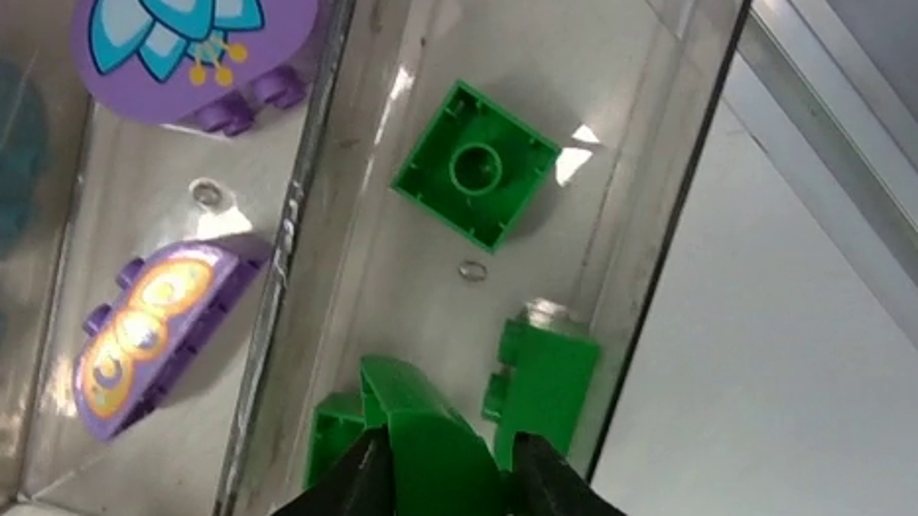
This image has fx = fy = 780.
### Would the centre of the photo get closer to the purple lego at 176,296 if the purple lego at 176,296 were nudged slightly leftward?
no

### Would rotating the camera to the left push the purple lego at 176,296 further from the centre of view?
no

